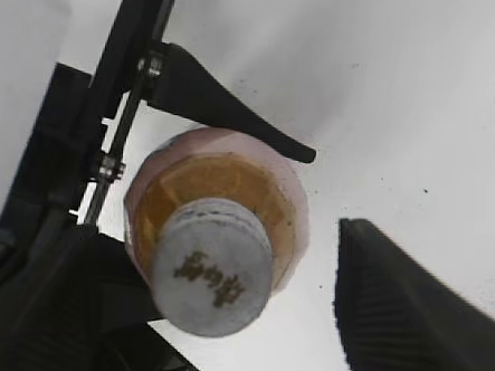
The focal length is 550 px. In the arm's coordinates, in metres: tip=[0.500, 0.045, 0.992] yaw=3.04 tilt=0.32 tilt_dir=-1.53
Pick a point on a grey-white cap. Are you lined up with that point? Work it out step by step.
Grey-white cap: pixel (212, 260)
Going straight down, the gripper lands at: (221, 250)
Gap right in the image ≈ -0.002 m
Gap up in the image ≈ -0.002 m
Image right, in the arm's axes = (cos(yaw), sin(yaw)) = (cos(3.04), sin(3.04)) = (-0.995, 0.101)
Image up, in the arm's axes = (-sin(yaw), cos(yaw)) = (-0.101, -0.995)
Move = gap right · image right + gap up · image up = -0.002 · (-0.995, 0.101) + (-0.002) · (-0.101, -0.995) = (0.002, 0.002) m
Goal = tip + move = (0.500, 0.045) + (0.002, 0.002) = (0.502, 0.047) m
Length of the move = √(0.002² + 0.002²) = 0.003 m
Lined up (within 0.02 m)? 0.003 < 0.02, so yes
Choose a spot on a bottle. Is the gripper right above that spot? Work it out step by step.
Bottle: pixel (217, 202)
Going straight down, the gripper lands at: (221, 250)
Gap right in the image ≈ -0.001 m
Gap up in the image ≈ 0.009 m
Image right, in the arm's axes = (cos(yaw), sin(yaw)) = (cos(3.04), sin(3.04)) = (-0.995, 0.101)
Image up, in the arm's axes = (-sin(yaw), cos(yaw)) = (-0.101, -0.995)
Move = gap right · image right + gap up · image up = -0.001 · (-0.995, 0.101) + 0.009 · (-0.101, -0.995) = (0.000, -0.009) m
Goal = tip + move = (0.500, 0.045) + (0.000, -0.009) = (0.500, 0.036) m
Length of the move = √(0.000² + (-0.009)²) = 0.009 m
Lined up (within 0.02 m)? 0.009 < 0.02, so yes
